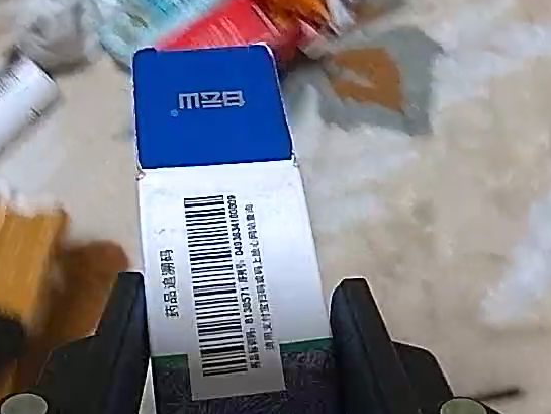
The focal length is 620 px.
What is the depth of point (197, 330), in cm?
11.0
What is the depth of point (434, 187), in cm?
20.7
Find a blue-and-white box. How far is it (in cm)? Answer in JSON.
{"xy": [245, 367], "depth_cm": 10.7}
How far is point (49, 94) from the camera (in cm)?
34.3
